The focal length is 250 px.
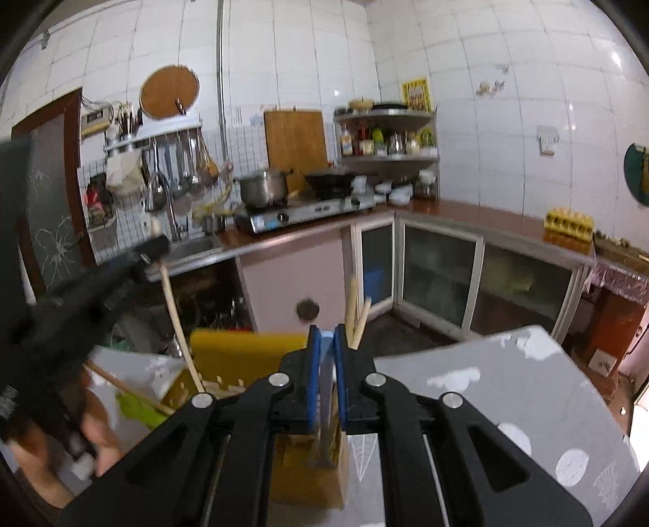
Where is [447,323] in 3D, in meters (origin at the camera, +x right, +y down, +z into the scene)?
(0.701, 0.327, 1.292)

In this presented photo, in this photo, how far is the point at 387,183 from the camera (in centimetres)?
188.6

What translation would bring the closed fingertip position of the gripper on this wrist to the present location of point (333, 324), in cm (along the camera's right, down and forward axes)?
(4.6, 30.8, 132.7)

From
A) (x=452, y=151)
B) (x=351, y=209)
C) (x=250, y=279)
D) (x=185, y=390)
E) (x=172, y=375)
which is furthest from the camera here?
(x=452, y=151)

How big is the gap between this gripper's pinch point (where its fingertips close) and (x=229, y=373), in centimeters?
11.3

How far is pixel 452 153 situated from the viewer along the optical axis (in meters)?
1.47

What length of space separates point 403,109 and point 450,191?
0.68 m

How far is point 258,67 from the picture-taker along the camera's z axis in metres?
1.21

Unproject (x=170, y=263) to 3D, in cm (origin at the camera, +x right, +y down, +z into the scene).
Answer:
(-60.7, -1.2, 84.8)

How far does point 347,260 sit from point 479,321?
0.80 m

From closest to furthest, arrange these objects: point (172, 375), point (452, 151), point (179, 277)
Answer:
1. point (172, 375)
2. point (179, 277)
3. point (452, 151)

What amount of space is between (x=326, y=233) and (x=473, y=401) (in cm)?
105.4

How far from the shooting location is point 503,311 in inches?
39.08

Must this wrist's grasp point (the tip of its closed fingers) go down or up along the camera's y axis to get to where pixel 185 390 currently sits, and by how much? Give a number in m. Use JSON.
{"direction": "down", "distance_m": 0.078}

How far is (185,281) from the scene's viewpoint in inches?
36.76

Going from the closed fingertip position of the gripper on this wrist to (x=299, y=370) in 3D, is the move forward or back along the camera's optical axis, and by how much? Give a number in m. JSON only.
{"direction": "back", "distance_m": 0.042}

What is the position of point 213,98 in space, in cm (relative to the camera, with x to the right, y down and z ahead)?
(-67.2, -101.2, 114.2)

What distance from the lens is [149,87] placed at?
87.5cm

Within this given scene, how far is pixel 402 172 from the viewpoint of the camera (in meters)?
1.81

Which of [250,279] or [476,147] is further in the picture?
[476,147]

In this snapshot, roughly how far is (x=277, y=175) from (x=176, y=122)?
0.70 m

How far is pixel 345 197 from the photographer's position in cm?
130.2

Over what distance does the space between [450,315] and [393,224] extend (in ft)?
2.06

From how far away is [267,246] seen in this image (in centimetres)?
100.5

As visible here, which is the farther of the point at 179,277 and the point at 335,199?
the point at 335,199

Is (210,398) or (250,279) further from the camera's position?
(250,279)
